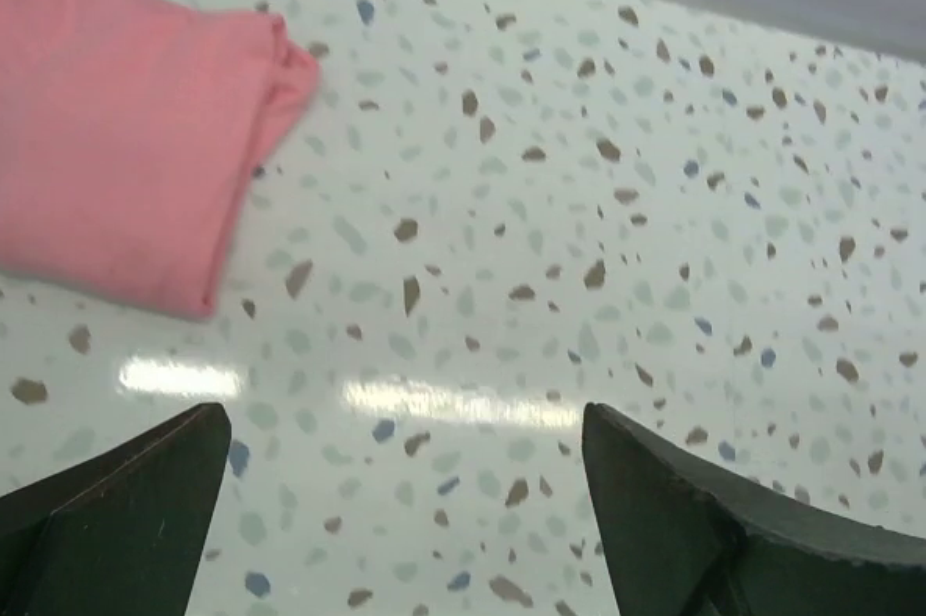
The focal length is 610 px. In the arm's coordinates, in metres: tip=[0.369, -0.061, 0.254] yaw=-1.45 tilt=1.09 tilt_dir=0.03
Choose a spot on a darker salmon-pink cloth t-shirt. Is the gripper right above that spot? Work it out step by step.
Darker salmon-pink cloth t-shirt: at (104, 116)
Spot straight below the gripper: (350, 448)
Gap right in the picture ≈ -0.156 m
Gap up in the picture ≈ 0.192 m
Picture right, in the arm's axes = (cos(yaw), sin(yaw)) = (cos(-1.45), sin(-1.45)) = (0.121, -0.993)
Picture up, in the arm's axes = (-sin(yaw), cos(yaw)) = (0.993, 0.121)
Move = gap right × picture right + gap up × picture up = -0.156 × (0.121, -0.993) + 0.192 × (0.993, 0.121) = (0.172, 0.178) m
Goal = tip + move = (0.369, -0.061) + (0.172, 0.178) = (0.541, 0.117) m
Distance to move = √(0.172² + 0.178²) = 0.248 m
Lined up (within 0.02 m)? 0.248 ≥ 0.02, so no
